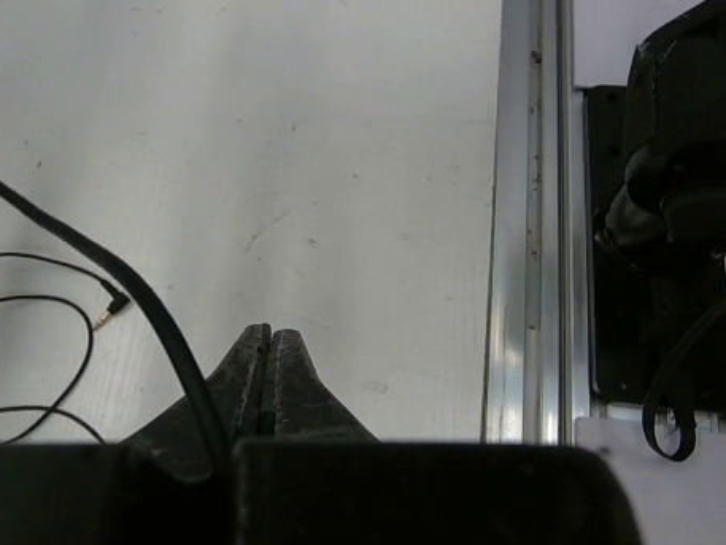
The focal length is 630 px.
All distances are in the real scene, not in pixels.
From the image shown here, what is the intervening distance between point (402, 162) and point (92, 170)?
20.5cm

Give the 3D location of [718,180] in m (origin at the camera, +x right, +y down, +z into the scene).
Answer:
(0.138, -0.036, 0.257)

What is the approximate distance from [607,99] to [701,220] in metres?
0.168

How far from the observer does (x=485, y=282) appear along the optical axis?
0.370 m

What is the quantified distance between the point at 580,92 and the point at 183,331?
11.65 inches

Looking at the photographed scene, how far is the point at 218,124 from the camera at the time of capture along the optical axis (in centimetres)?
41.2

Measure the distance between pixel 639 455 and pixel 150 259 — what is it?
0.293 m

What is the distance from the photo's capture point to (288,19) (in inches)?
17.49

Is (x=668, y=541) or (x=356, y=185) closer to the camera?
(x=668, y=541)

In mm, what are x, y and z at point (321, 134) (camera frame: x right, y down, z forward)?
(-28, -90, 408)

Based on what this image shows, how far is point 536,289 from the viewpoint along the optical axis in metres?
0.388

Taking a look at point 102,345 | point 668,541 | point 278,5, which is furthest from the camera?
point 278,5

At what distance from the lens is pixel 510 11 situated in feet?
1.512

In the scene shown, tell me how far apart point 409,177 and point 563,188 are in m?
0.097

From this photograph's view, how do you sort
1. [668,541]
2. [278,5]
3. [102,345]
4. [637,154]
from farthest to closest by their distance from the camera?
[278,5]
[102,345]
[668,541]
[637,154]

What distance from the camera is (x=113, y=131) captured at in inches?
16.18

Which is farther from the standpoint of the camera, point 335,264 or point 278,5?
point 278,5

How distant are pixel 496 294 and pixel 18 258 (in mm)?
298

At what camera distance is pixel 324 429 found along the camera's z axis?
85mm

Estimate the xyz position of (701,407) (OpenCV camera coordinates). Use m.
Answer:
(0.173, 0.069, 0.338)

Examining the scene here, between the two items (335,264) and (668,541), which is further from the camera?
(335,264)

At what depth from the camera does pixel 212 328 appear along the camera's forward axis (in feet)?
1.180

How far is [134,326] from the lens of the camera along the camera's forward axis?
361 millimetres
